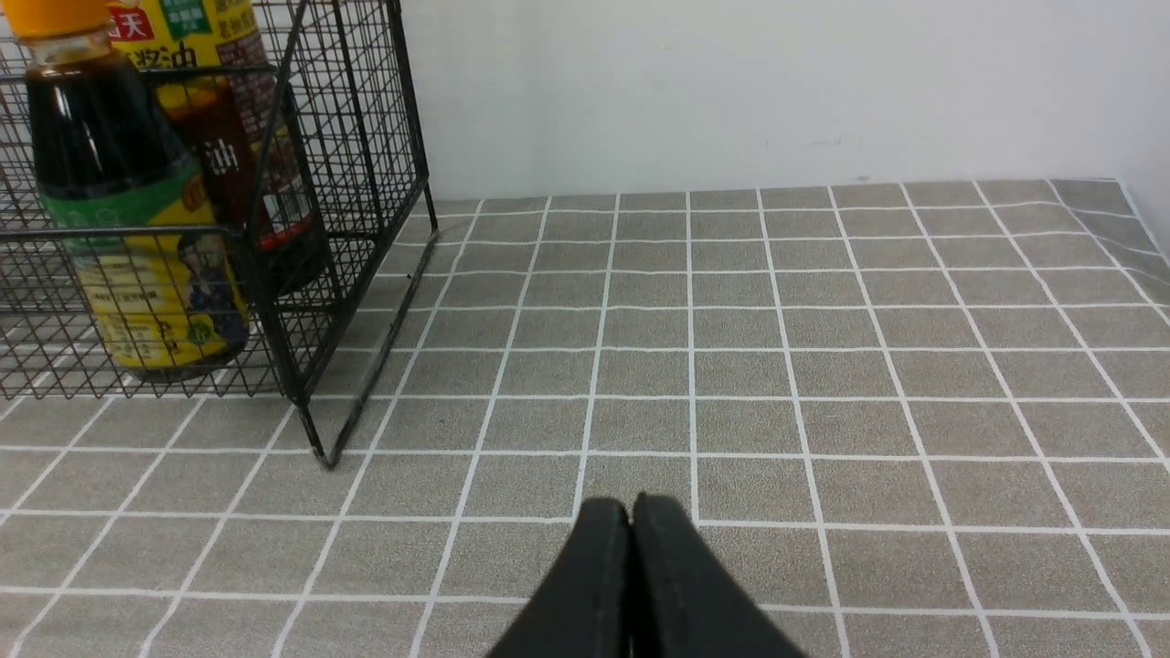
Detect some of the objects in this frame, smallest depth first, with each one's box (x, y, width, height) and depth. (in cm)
black wire basket: [0, 0, 438, 468]; 32.3 cm
soy sauce bottle: [4, 0, 246, 382]; 34.2 cm
soy sauce bottle: [107, 0, 226, 297]; 39.2 cm

